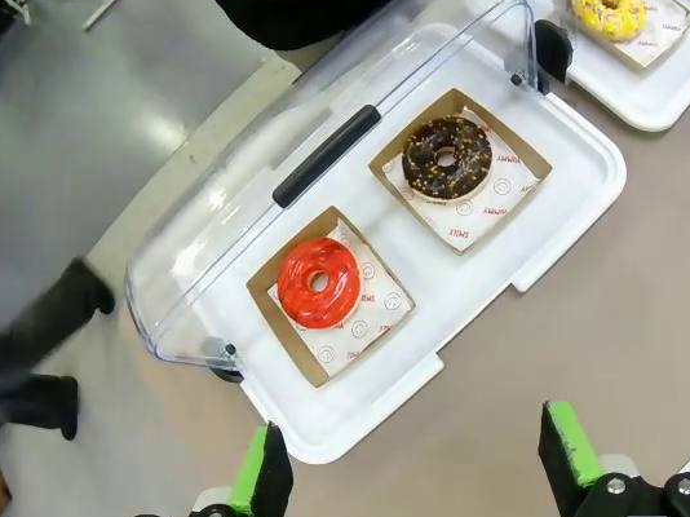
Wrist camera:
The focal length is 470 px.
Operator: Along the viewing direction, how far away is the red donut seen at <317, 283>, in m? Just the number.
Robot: 0.483
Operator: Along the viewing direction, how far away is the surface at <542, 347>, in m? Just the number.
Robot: 0.419
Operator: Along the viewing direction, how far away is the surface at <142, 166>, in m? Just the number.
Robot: 1.900
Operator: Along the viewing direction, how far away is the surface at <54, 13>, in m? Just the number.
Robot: 2.795
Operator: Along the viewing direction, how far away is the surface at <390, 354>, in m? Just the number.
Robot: 0.461
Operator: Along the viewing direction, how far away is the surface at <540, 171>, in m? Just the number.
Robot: 0.443
